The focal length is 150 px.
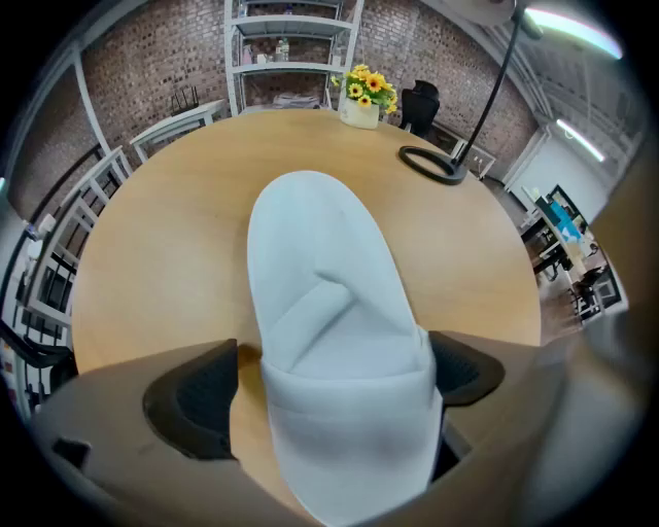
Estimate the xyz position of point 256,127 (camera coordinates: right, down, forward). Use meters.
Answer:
(-0.222, -0.400, 0.346)

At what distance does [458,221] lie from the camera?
21.7 centimetres

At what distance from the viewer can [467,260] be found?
6.91 inches

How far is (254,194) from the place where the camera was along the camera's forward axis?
7.43 inches

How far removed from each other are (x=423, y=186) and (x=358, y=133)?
27.9cm

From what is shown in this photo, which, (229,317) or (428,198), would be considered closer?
(229,317)

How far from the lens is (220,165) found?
0.224m

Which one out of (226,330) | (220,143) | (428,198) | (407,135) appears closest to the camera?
(226,330)

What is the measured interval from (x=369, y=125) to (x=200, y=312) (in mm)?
605

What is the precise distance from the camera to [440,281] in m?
0.153

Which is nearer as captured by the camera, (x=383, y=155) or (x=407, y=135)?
(x=383, y=155)

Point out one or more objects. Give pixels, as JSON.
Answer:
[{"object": "slipper", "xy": [330, 310]}]

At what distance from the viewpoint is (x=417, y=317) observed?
131 millimetres

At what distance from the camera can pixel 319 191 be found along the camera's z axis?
13.0cm

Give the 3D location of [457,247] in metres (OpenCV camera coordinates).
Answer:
(0.178, -0.021, 0.185)

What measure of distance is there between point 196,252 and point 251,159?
0.687 ft

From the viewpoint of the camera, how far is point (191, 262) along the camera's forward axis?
130mm

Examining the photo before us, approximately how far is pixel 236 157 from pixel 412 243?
0.341 metres
